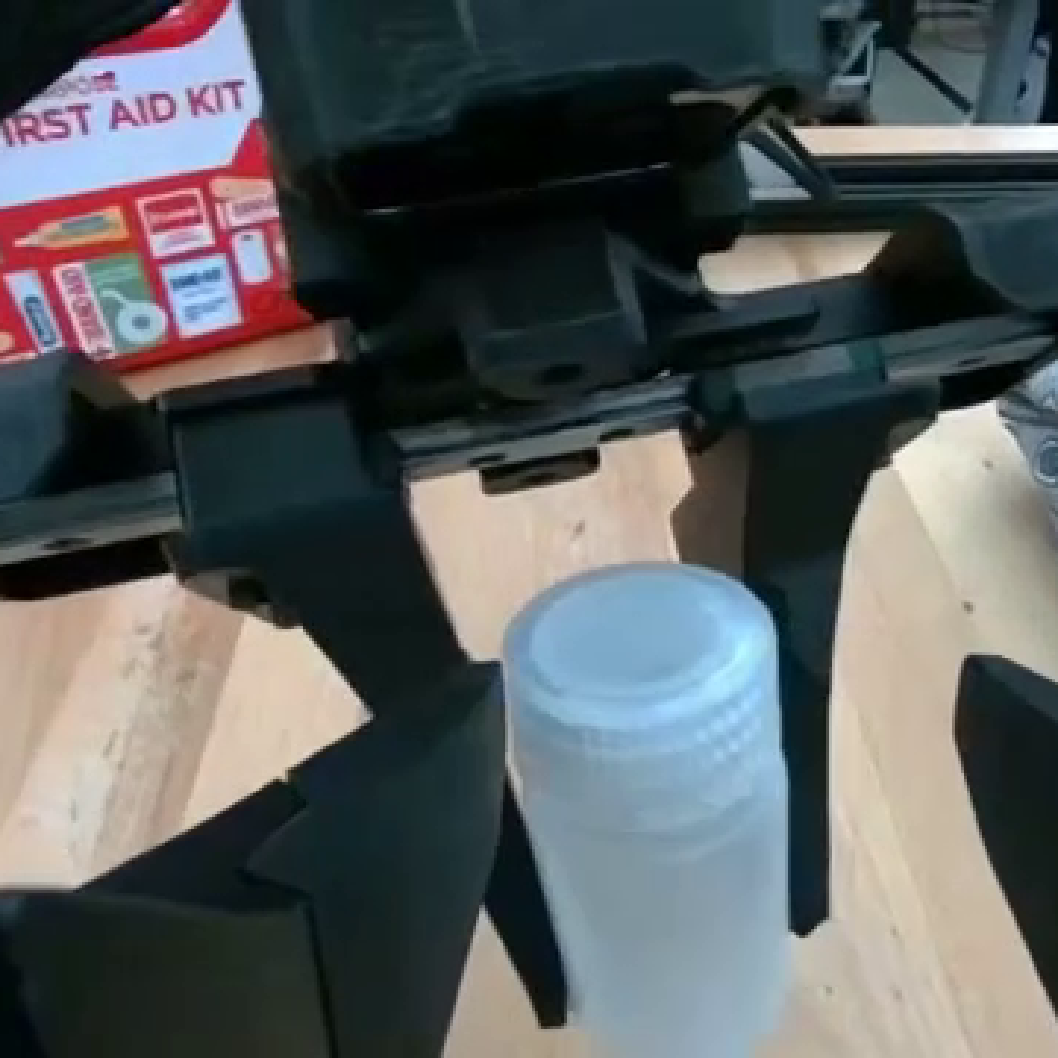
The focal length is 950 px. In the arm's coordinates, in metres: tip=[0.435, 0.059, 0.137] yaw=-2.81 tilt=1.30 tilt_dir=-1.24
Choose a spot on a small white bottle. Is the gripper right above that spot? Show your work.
Small white bottle: pixel (639, 771)
Going straight down, the gripper lands at: (726, 697)
Error right in the picture ~ -0.011 m
Error up in the picture ~ -0.010 m
Picture right, in the arm's axes = (cos(yaw), sin(yaw)) = (cos(-2.81), sin(-2.81)) = (-0.946, -0.326)
Picture up, in the arm's axes = (-sin(yaw), cos(yaw)) = (0.326, -0.946)
Move = error right * picture right + error up * picture up = -0.011 * (-0.946, -0.326) + (-0.010) * (0.326, -0.946) = (0.007, 0.013) m
Goal = tip + move = (0.435, 0.059) + (0.007, 0.013) = (0.442, 0.072) m
Distance to move = sqrt(0.007**2 + 0.013**2) = 0.015 m
Lined up (within 0.02 m)? 0.015 < 0.02, so yes
